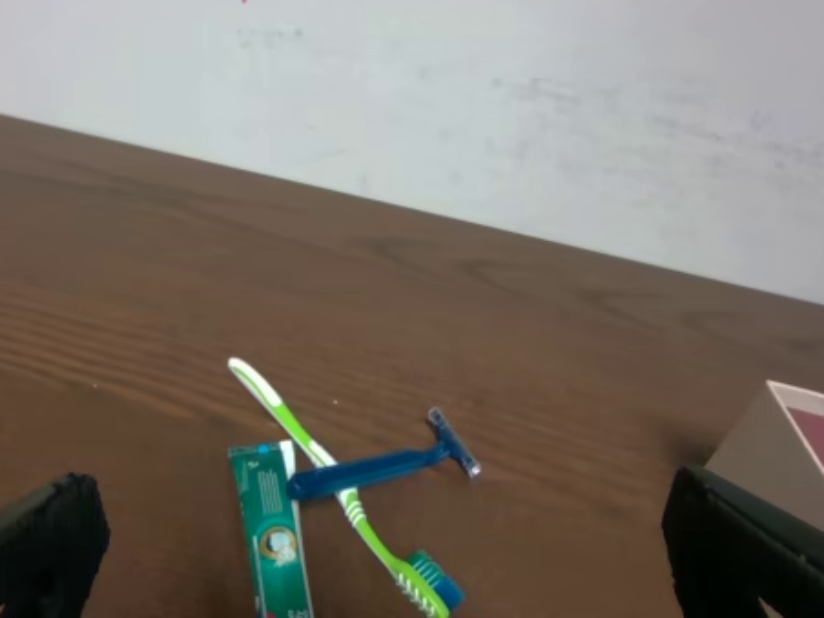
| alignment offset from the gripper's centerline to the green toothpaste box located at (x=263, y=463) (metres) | left 0.053 and down 0.133 |
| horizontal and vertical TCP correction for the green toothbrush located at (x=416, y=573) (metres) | right 0.020 and down 0.154 |
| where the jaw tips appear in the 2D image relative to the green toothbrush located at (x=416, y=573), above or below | above |
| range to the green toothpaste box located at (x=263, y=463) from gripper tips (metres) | 0.210 |
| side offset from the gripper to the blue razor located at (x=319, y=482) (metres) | left 0.024 |
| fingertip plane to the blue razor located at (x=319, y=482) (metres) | 0.145 |
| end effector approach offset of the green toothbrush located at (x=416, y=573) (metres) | 0.108 |
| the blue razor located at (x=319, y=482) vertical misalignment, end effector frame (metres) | down 0.136 |
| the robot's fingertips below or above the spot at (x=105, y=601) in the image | above |
